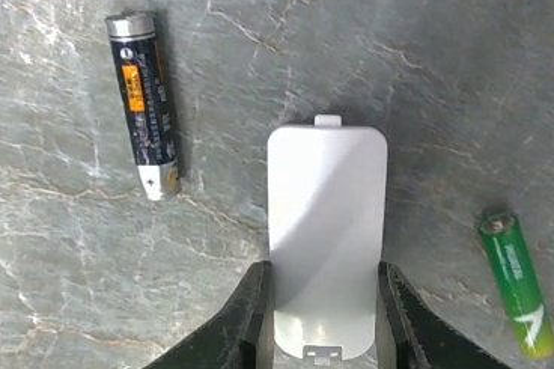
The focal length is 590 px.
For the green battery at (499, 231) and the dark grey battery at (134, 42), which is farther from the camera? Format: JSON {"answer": "green battery"}
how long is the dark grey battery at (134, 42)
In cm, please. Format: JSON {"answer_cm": 4.1}
